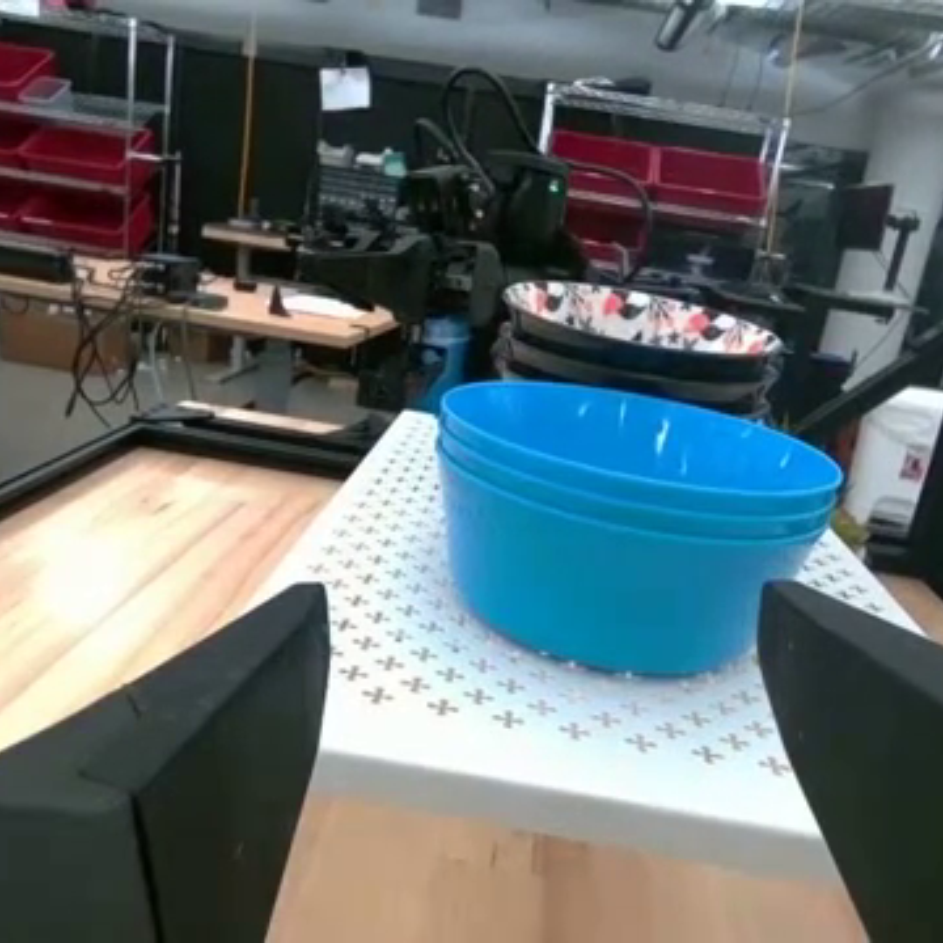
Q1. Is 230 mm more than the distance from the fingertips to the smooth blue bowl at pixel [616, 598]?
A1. yes

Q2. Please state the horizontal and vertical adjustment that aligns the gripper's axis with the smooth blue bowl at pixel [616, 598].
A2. 26 mm to the right; 50 mm down

